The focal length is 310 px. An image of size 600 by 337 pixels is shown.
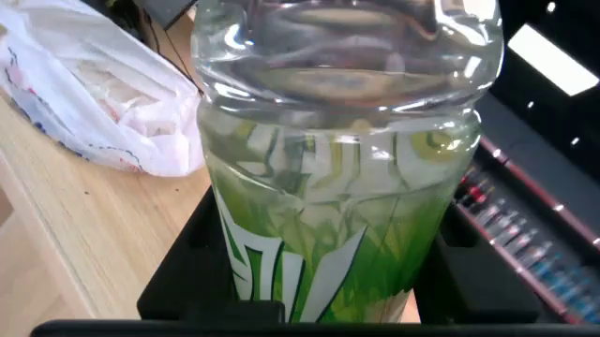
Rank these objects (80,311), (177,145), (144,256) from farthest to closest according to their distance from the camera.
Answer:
1. (177,145)
2. (144,256)
3. (80,311)

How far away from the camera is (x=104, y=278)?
29.4cm

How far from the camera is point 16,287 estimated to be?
0.298 meters

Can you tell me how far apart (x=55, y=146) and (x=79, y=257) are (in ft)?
0.501

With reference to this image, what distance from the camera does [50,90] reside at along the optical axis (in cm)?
36.4

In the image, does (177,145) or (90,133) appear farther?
(177,145)

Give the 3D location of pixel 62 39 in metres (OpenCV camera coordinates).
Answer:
(-0.374, -0.206, 0.478)

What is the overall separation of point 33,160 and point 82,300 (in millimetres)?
170

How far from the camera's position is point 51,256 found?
0.938 feet

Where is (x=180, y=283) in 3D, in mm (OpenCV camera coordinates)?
(-28, 27, 73)

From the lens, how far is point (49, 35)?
0.462 m

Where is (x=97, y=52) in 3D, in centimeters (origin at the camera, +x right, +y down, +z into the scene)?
(-34.8, -20.2, 52.2)

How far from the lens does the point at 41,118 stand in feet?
1.182

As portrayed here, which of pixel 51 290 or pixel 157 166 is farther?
pixel 157 166

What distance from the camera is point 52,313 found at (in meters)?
0.284

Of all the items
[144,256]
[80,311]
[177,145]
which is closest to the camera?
[80,311]

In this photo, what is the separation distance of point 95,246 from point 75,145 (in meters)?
0.137

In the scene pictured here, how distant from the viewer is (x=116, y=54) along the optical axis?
54.1cm

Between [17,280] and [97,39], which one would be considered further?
[97,39]

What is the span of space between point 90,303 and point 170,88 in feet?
1.312

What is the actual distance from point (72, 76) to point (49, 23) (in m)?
0.161

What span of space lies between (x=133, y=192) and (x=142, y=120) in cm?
13.0

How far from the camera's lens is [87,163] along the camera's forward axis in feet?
1.243
